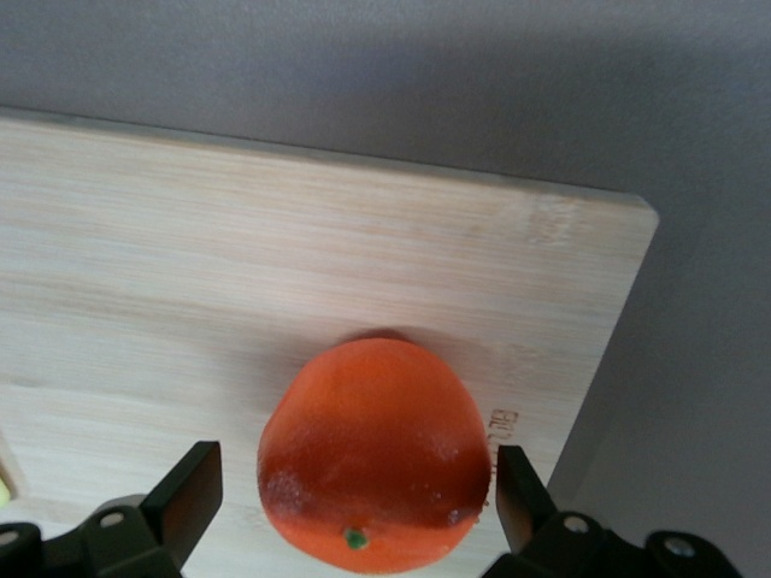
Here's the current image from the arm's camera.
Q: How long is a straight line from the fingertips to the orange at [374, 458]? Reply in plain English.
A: The gap between the jaw tips and the orange at [374, 458] is about 4.4 centimetres.
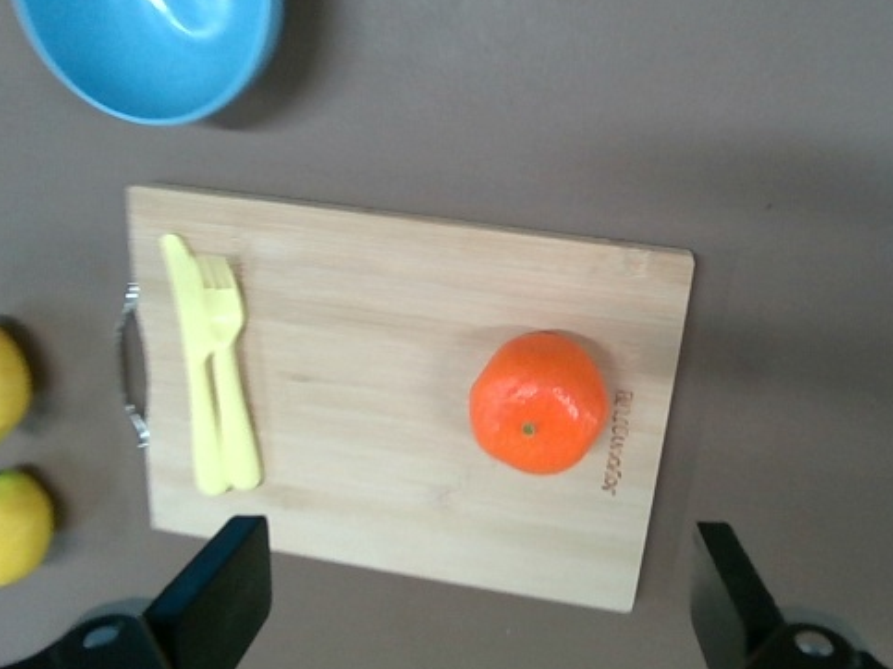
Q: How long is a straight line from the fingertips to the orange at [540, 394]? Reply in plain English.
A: The gap between the jaw tips and the orange at [540, 394] is about 19.9 centimetres.
